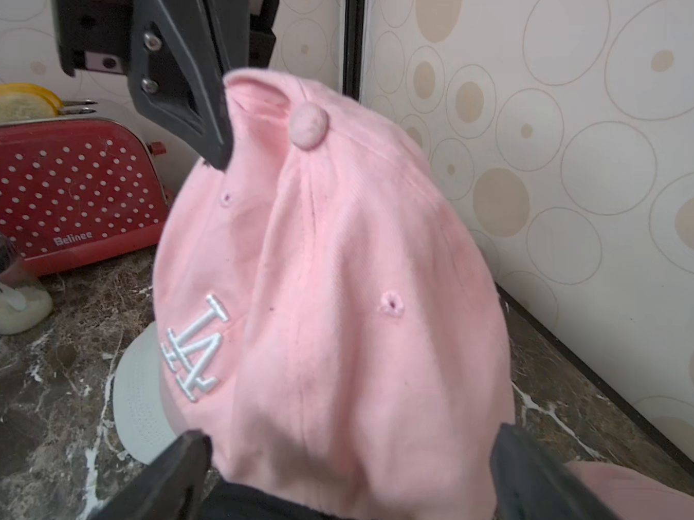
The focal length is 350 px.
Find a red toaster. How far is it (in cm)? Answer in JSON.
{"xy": [58, 182], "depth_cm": 45.0}
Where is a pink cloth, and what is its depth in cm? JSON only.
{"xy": [346, 341], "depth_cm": 10.4}
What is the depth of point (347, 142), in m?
0.111
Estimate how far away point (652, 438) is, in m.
0.396
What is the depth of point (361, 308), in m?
0.107
